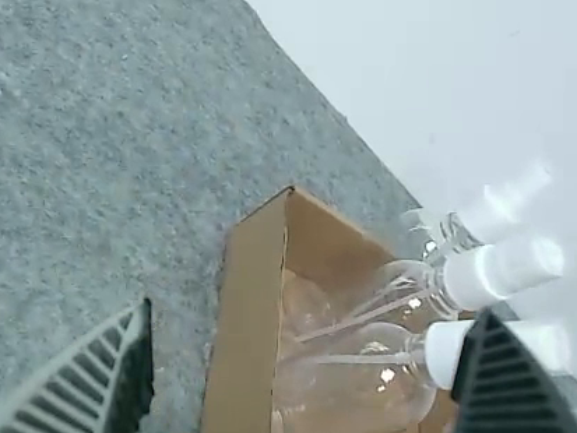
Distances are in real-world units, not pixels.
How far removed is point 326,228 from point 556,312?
0.965ft

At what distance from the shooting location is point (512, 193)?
306 mm

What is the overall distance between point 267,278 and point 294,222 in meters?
0.046

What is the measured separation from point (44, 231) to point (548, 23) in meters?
0.353

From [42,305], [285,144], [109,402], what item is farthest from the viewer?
[285,144]

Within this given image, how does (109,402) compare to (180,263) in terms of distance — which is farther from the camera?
(180,263)

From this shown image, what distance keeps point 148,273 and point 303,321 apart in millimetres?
85

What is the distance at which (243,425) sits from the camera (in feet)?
0.762

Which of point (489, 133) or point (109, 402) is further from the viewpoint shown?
point (489, 133)

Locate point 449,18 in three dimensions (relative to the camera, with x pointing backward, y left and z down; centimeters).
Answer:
(-45.9, -11.0, -13.6)

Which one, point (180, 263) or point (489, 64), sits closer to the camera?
point (180, 263)

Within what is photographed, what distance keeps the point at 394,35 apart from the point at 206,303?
0.286 metres

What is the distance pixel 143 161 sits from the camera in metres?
0.294

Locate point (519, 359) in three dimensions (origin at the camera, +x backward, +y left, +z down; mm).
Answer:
(-110, -39, 24)

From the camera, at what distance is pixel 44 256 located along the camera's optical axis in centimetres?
23.7

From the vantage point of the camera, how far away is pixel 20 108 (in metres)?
0.263

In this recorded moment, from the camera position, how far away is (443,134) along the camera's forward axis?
0.496 meters

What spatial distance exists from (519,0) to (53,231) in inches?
13.48

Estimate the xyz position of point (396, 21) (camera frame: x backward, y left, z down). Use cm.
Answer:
(-47.3, -7.6, -14.0)

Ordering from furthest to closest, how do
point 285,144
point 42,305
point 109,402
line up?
point 285,144, point 42,305, point 109,402

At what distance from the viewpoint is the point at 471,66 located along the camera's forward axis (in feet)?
1.534

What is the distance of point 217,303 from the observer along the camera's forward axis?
282mm

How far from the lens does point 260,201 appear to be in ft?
1.099
